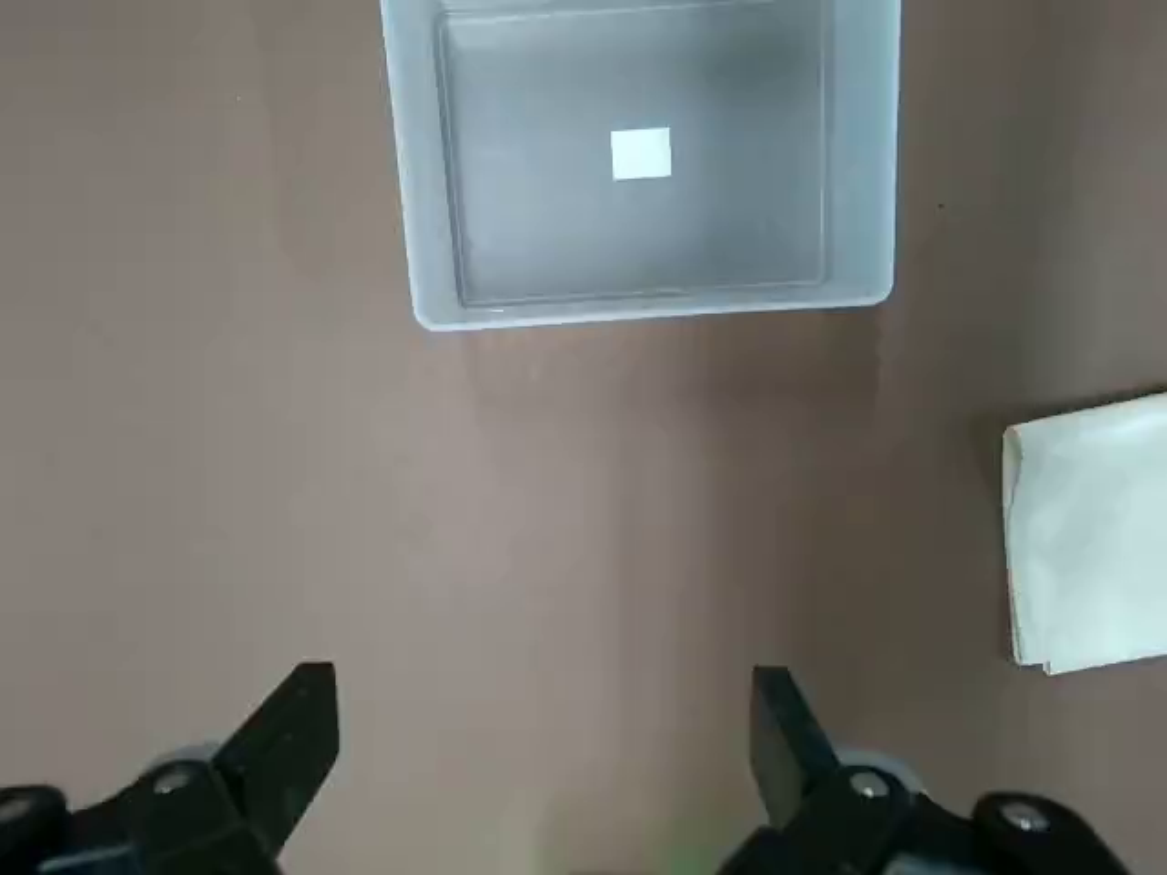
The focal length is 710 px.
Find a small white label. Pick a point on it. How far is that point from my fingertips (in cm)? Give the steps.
Where the fingertips would meet: pixel (549, 677), depth ≈ 15.6 cm
Small white label: pixel (642, 154), depth ≈ 54.8 cm
Ahead = object depth - fingertip depth = 54.8 - 15.6 = 39.2 cm
Right of the fingertips ≈ 5.2 cm
Down from the fingertips ≈ -27.9 cm
Total distance = √(ahead² + right² + down²) = √(39.2² + 5.2² + (-27.9)²) = 48.4 cm
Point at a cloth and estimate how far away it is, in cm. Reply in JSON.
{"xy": [1084, 473], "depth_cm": 57.7}
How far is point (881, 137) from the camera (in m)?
0.460
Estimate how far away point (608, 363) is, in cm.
57.9
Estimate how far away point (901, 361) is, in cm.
57.6
